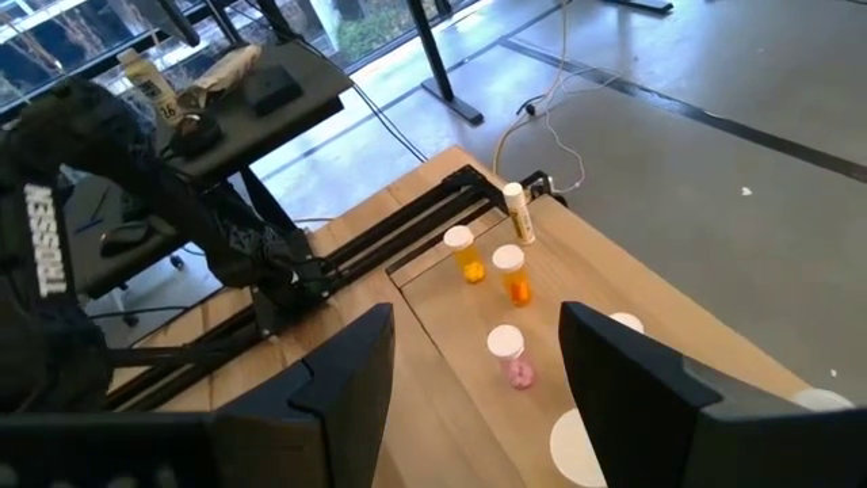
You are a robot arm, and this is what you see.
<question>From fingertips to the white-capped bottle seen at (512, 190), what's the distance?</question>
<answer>Approximately 31.8 cm.</answer>
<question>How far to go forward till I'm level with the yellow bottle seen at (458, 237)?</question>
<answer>Approximately 29.1 cm.</answer>
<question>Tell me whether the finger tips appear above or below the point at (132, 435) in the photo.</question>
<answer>Above.</answer>
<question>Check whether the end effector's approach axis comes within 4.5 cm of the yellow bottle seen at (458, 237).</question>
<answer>No.</answer>
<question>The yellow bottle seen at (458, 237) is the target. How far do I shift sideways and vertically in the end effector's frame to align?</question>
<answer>Right 0.4 cm, down 8.3 cm.</answer>
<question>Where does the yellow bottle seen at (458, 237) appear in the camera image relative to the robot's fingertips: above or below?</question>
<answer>Above.</answer>
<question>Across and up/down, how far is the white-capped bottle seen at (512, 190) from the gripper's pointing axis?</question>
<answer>Right 5.5 cm, down 4.3 cm.</answer>
